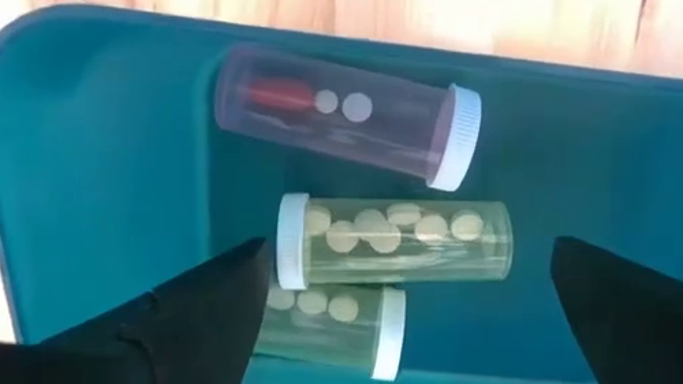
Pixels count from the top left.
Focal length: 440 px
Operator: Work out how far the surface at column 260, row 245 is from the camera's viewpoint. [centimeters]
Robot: 10.2 centimeters, roughly.
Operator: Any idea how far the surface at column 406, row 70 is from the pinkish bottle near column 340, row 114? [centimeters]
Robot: Best guess: 2.3 centimeters.
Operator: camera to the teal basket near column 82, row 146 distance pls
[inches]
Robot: Somewhere near 3.3 inches.
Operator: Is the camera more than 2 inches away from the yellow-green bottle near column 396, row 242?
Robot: Yes.
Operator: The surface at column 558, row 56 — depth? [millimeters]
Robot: The surface at column 558, row 56 sits about 118 millimeters away.
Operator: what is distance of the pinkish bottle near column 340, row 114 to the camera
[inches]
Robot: The pinkish bottle near column 340, row 114 sits about 4.5 inches away.
